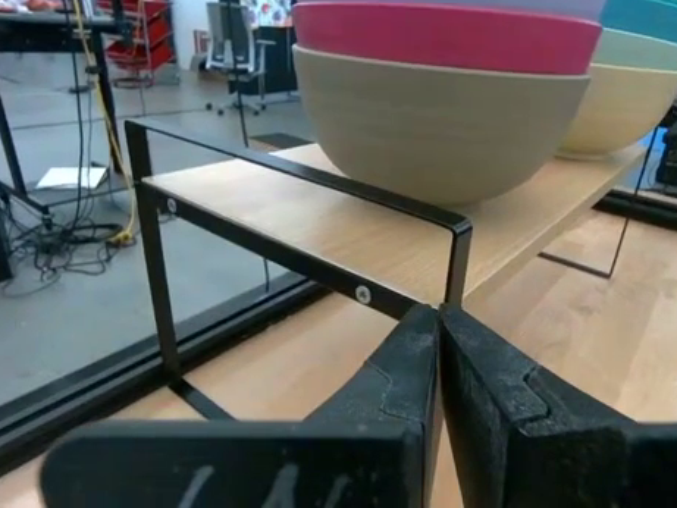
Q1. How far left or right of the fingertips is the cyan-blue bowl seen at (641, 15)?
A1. 15.8 cm to the right

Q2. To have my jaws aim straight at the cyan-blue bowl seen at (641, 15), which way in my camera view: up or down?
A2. up

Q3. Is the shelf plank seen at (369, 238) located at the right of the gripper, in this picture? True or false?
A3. false

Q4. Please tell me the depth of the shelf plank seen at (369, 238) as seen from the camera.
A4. roughly 22.0 cm

